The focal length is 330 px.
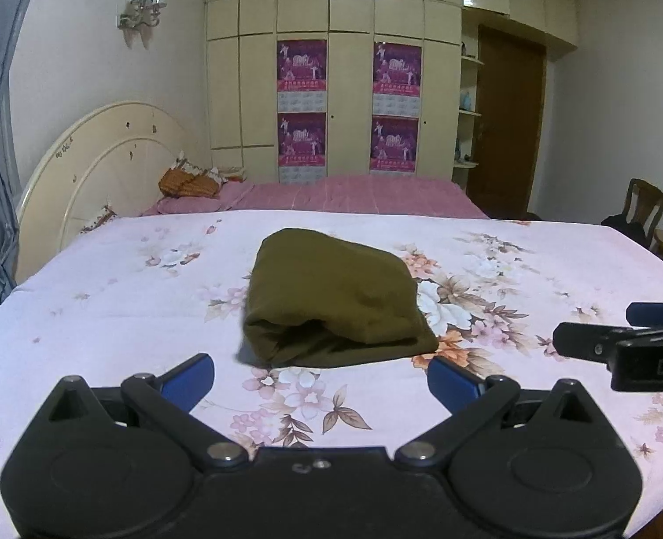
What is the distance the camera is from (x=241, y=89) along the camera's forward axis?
2.143 m

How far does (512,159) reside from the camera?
8.651ft

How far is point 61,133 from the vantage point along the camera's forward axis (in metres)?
0.831

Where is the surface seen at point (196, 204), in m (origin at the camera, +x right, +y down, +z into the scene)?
(-0.728, -0.352, 1.644)

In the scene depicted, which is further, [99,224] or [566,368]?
[99,224]

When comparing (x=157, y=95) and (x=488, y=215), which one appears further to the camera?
(x=488, y=215)

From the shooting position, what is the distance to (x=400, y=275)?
1.465 feet

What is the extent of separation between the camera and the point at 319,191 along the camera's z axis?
1876 mm

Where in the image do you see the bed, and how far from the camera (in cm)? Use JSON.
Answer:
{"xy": [88, 298], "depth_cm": 44.0}

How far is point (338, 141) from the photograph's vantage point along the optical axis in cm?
239.2

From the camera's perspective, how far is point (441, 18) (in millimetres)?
1837

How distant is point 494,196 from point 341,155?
1.547 metres

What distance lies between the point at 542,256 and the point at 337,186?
1413mm

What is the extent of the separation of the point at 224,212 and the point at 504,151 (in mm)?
2801

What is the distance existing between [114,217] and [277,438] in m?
1.233

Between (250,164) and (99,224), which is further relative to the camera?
(250,164)

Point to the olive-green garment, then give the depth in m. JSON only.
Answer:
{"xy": [330, 298], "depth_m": 0.369}

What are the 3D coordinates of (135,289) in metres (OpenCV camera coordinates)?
(-0.325, 0.031, 0.475)

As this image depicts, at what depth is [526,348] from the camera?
379mm
